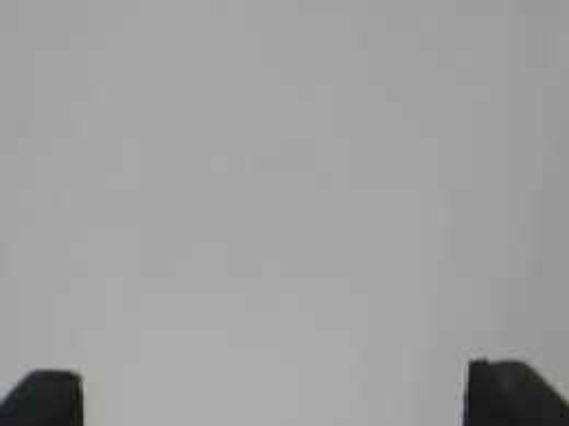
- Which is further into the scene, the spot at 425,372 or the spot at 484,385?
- The spot at 425,372.
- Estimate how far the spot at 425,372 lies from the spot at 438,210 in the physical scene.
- 4.4 cm.
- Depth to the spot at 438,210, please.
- 29.1 cm.
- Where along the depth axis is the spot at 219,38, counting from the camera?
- 29.2 cm.
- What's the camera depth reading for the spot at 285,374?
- 29.4 cm.
